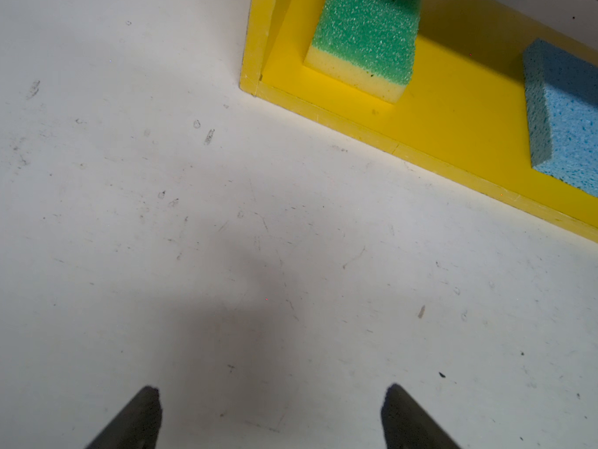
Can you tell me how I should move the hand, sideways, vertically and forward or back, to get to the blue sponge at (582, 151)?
right by 22.1 cm, up by 4.1 cm and forward by 14.7 cm
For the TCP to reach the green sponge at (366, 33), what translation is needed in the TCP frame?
right by 6.2 cm, up by 10.8 cm and forward by 16.1 cm
